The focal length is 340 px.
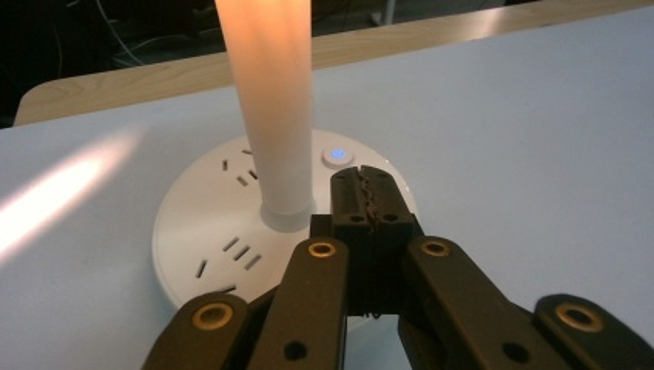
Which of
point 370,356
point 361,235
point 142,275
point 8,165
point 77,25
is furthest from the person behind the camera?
point 77,25

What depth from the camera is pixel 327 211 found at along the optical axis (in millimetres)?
144

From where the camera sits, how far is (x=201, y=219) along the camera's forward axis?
14.4 cm

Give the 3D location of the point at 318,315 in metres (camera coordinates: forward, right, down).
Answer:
(0.053, -0.001, 0.021)

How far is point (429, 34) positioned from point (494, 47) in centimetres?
6.9

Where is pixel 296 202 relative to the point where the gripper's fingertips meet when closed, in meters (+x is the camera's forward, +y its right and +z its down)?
(0.019, -0.022, -0.001)

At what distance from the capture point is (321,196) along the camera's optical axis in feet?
0.499

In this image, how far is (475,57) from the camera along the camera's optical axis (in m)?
0.298

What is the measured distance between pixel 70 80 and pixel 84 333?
0.263 m

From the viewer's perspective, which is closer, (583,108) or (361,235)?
(361,235)

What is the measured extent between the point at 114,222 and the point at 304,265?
6.13 inches

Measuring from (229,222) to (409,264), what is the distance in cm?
9.4

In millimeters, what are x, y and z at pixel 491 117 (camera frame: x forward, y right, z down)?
(241, 119, -49)

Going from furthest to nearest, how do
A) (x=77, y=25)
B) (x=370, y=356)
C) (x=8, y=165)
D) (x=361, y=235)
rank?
(x=77, y=25)
(x=8, y=165)
(x=370, y=356)
(x=361, y=235)

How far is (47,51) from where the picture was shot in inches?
45.82

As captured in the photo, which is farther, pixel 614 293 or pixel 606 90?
pixel 606 90

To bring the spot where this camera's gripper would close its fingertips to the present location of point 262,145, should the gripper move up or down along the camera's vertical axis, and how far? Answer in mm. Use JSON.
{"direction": "up", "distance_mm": 20}

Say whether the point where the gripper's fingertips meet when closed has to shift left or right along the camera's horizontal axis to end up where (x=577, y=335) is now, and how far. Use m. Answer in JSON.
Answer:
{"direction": "right", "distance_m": 0.027}

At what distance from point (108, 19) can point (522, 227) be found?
171.1cm

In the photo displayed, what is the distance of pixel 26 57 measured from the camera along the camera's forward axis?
3.732ft

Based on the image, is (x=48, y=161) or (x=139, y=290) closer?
(x=139, y=290)

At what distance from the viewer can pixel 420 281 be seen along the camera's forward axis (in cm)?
6.4

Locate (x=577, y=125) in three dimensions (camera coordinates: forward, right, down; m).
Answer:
(0.238, 0.179, -0.043)

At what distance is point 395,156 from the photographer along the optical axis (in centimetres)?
21.4

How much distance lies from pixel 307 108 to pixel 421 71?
0.690ft

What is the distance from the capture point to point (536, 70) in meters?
0.287

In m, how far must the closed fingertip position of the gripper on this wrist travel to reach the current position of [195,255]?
0.068
